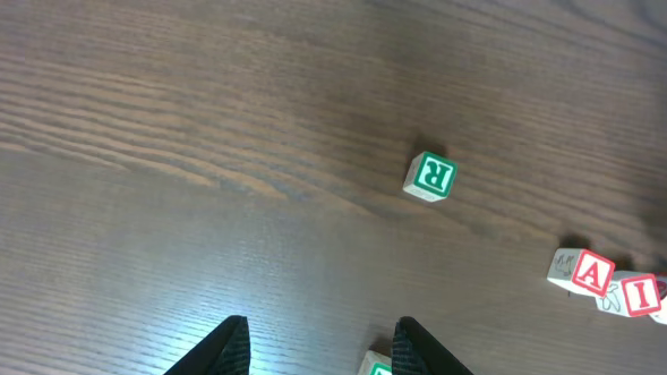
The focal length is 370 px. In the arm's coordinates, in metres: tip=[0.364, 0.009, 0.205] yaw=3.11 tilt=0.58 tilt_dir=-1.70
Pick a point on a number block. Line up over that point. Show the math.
Number block: at (580, 270)
Where the gripper would land: (298, 276)
Offset right in the image ~ 0.222 m
Offset up in the image ~ 0.008 m
Image right, in the arm's axes = (cos(yaw), sin(yaw)) = (cos(3.11), sin(3.11)) = (-1.000, 0.032)
Image up, in the arm's axes = (-sin(yaw), cos(yaw)) = (-0.032, -1.000)
Move = offset right * image right + offset up * image up = 0.222 * (-1.000, 0.032) + 0.008 * (-0.032, -1.000) = (-0.222, -0.001) m
Goal = tip + move = (0.364, 0.009) + (-0.222, -0.001) = (0.142, 0.008) m
Length of the move = sqrt((-0.222)**2 + (-0.001)**2) = 0.222 m
Lined up before the move (within 0.02 m)? 0.222 >= 0.02, so no
